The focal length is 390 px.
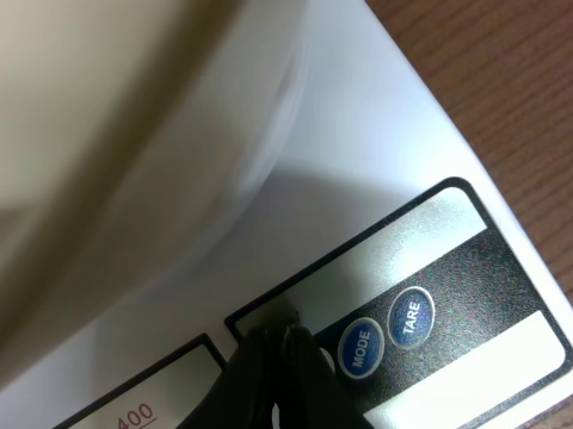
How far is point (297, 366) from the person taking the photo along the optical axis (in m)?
0.074

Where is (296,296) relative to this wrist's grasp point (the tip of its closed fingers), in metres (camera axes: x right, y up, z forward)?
(0.005, 0.014, 0.000)

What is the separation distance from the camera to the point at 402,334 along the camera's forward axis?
0.310ft

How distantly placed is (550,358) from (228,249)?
82mm

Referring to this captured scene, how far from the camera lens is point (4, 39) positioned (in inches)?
4.22

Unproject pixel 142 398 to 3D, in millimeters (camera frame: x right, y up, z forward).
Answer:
(-37, -47, 97)

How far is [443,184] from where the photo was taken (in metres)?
0.094

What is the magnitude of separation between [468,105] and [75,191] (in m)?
0.113

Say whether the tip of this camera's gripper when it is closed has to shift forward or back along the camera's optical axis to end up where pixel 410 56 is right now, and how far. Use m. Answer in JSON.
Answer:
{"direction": "forward", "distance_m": 0.022}

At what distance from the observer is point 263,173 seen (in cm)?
9.6

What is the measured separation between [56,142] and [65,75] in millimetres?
19

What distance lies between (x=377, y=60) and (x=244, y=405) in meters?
0.083

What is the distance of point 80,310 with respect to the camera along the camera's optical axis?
9.7 cm

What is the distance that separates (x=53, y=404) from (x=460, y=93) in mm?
142

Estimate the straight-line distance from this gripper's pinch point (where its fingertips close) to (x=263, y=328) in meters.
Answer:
0.007

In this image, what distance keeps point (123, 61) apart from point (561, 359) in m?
0.135

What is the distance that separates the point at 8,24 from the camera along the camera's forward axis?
0.354 feet

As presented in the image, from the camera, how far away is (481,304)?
0.307 ft

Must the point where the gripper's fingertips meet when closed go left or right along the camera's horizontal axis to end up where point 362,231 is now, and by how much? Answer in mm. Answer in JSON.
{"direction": "right", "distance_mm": 21}

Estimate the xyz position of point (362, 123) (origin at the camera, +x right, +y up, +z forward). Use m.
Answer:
(0.019, 0.022, 0.096)

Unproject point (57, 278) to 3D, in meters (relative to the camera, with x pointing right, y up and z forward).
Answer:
(-0.058, -0.016, 0.097)

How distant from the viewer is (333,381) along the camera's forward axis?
6.8 cm
